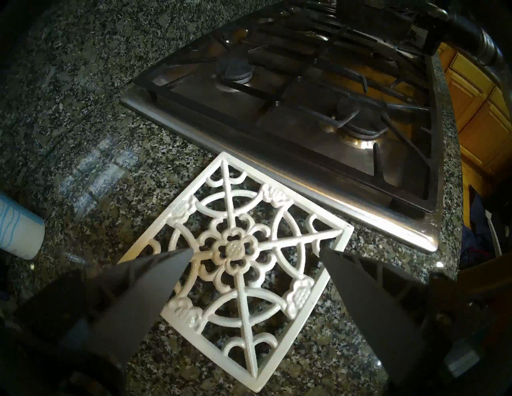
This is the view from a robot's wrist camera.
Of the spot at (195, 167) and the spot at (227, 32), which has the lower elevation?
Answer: The one that's lower is the spot at (195, 167).
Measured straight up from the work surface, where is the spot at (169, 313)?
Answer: The spot at (169, 313) is 0.7in above the work surface.
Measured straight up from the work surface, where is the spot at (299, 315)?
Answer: Relative to the work surface, the height of the spot at (299, 315) is 0.7in.
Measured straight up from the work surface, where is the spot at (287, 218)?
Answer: The spot at (287, 218) is 0.7in above the work surface.
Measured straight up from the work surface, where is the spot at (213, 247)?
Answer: The spot at (213, 247) is 0.7in above the work surface.
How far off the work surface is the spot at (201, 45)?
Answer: Relative to the work surface, the height of the spot at (201, 45) is 1.1in.
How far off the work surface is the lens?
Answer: The lens's height over the work surface is 8.0in.
